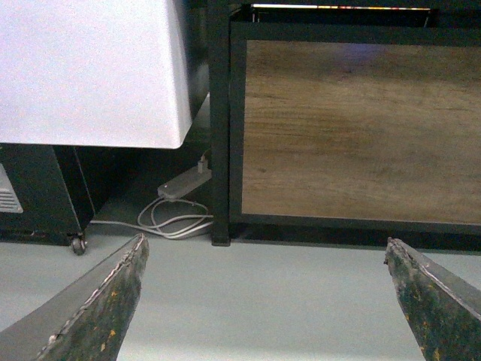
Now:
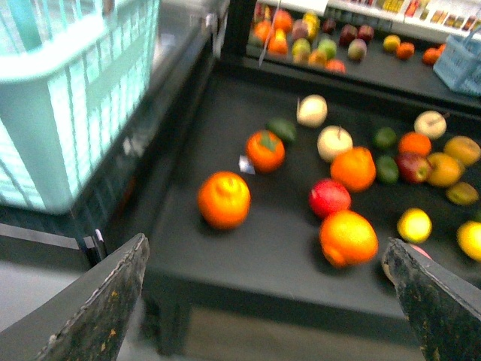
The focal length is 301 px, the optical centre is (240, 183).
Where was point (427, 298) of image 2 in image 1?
on the gripper
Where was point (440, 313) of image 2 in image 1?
on the gripper
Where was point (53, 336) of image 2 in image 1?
on the gripper
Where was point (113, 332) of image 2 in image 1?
on the gripper
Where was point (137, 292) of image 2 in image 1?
on the gripper
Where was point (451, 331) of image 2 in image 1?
on the gripper
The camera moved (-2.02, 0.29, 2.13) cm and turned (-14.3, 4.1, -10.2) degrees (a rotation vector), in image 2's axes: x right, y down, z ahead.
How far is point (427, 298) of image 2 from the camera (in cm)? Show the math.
In image 1: it moves with the camera, so can't triangulate
Depth ≈ 8.2 cm
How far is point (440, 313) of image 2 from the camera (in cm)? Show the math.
In image 1: it moves with the camera, so can't triangulate
Depth ≈ 7.7 cm
